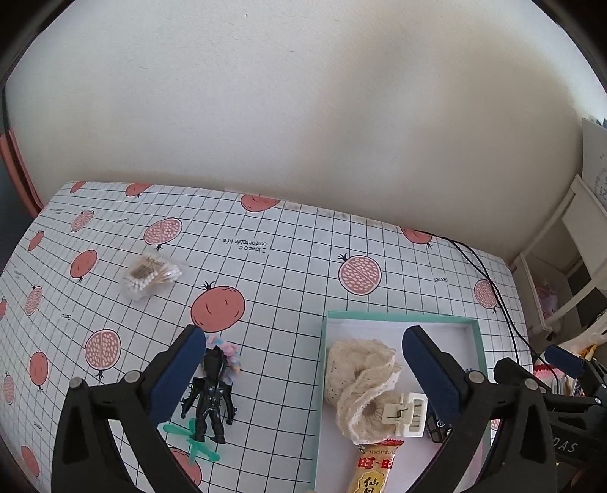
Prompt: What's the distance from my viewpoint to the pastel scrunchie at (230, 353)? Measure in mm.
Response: 217

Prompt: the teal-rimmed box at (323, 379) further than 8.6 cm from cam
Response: yes

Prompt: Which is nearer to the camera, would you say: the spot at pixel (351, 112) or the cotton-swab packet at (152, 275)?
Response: cotton-swab packet at (152, 275)

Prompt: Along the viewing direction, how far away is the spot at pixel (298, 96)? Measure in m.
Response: 0.305

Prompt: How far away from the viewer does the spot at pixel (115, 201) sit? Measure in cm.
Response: 37.0

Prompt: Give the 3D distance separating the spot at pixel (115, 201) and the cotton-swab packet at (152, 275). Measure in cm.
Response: 28.1

